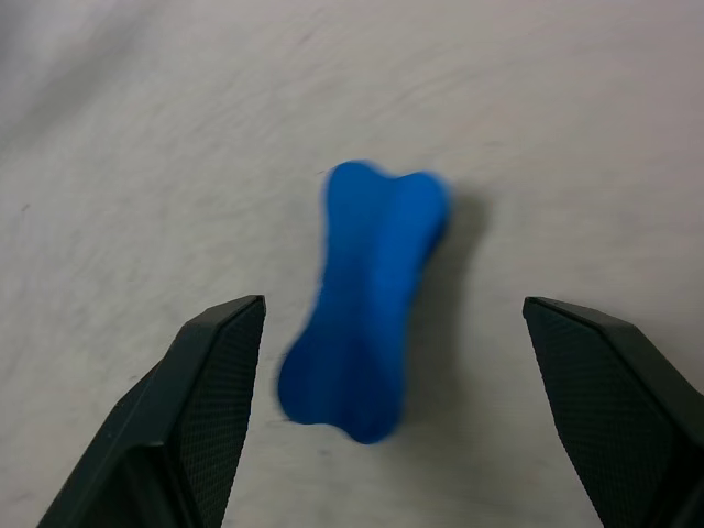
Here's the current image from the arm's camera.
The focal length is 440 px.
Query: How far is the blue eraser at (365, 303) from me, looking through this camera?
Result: 11.3 centimetres.
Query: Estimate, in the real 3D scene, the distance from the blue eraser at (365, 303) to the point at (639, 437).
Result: 6.4 centimetres.
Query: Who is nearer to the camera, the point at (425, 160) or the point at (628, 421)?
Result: The point at (628, 421).
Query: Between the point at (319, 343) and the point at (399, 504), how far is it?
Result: 4.1 centimetres.
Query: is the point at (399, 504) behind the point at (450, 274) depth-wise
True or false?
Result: False.
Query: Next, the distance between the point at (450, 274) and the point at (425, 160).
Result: 4.0 centimetres.
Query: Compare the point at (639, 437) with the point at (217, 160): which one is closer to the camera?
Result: The point at (639, 437).
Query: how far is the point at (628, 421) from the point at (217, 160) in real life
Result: 14.8 centimetres.
